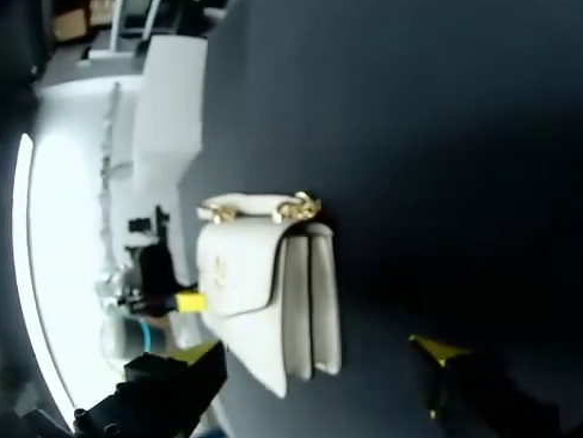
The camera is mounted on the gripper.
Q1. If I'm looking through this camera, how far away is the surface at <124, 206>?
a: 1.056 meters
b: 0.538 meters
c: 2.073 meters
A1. c

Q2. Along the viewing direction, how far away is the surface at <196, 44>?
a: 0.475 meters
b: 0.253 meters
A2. a

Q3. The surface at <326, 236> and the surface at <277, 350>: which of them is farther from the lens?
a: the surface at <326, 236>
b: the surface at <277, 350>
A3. a

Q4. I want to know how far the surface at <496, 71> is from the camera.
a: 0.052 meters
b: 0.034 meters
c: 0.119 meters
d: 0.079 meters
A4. d

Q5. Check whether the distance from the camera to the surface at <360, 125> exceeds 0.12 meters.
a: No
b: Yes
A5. b

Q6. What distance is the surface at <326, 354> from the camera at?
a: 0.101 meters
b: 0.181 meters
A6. b

